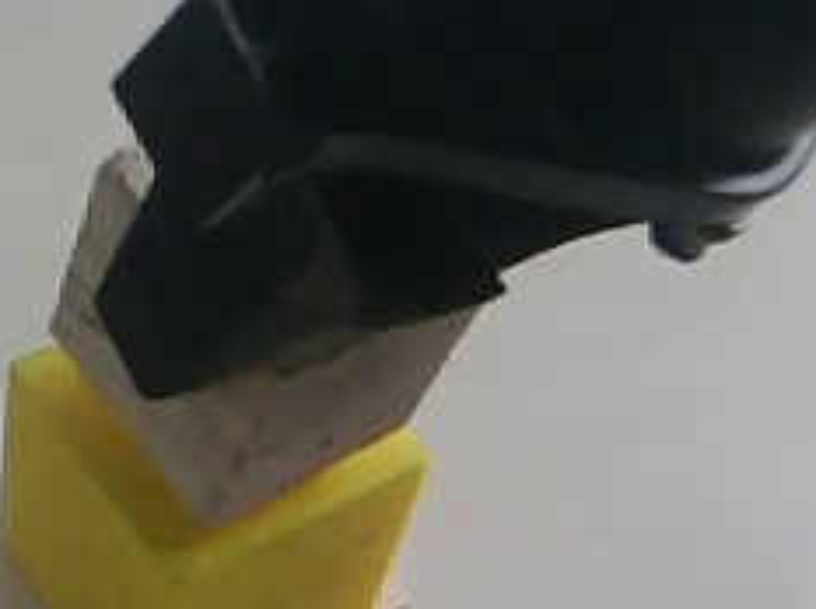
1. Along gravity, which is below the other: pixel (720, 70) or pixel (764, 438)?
pixel (764, 438)
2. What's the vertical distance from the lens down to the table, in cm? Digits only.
39.3
